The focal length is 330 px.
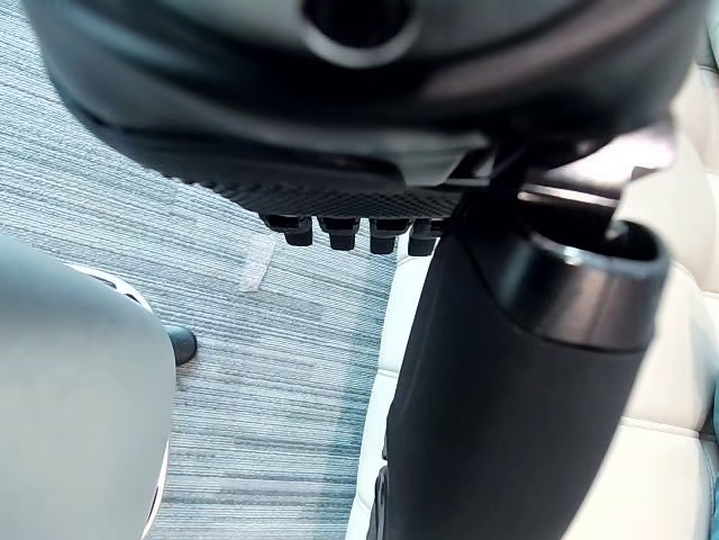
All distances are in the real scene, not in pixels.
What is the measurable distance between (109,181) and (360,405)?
1.791 feet

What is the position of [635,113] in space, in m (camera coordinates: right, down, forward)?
(0.037, -0.025, 0.047)

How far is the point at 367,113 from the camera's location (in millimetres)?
45

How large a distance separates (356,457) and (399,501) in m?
0.601

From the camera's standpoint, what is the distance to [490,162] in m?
0.052

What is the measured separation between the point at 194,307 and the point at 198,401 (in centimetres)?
14.6

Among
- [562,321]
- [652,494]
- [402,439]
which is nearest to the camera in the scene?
[562,321]

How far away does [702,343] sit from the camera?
0.357 metres

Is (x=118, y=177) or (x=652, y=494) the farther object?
(x=118, y=177)

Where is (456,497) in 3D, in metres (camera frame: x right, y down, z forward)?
(0.015, 0.037, 0.060)

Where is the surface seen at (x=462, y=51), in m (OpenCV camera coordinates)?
(0.011, -0.028, 0.039)

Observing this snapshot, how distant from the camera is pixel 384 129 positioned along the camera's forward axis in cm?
4.7

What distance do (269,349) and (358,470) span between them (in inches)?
10.51

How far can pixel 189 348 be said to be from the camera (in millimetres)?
511

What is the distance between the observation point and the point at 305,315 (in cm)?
60.2

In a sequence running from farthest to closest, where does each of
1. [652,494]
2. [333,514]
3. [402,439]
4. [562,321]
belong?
[333,514], [652,494], [402,439], [562,321]

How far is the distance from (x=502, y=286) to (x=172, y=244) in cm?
58.9

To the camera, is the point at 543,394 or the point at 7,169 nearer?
the point at 543,394

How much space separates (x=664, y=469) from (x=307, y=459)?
1.602 ft

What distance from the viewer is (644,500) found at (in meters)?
0.299

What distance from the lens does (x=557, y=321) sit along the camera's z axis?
4.7cm

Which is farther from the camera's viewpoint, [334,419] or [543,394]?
[334,419]

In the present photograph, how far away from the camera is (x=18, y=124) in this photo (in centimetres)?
46.4
